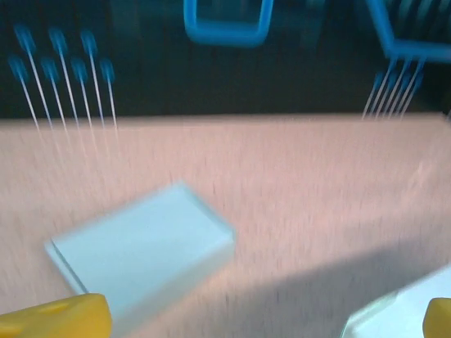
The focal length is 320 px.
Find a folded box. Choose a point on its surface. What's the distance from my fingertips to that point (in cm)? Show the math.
Where the fingertips would meet: at (266, 313), depth: about 9.3 cm
Folded box: at (140, 254), depth: about 30.4 cm
Forward = object depth - fingertip depth = 30.4 - 9.3 = 21.1 cm
Right of the fingertips: about -11.8 cm
Down from the fingertips: about 2.2 cm
Distance = sqrt(forward^2 + right^2 + down^2) = sqrt(21.1^2 + (-11.8)^2 + 2.2^2) = 24.3 cm
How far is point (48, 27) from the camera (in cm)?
40.8
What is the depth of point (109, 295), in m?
0.27
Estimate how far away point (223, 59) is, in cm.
51.3
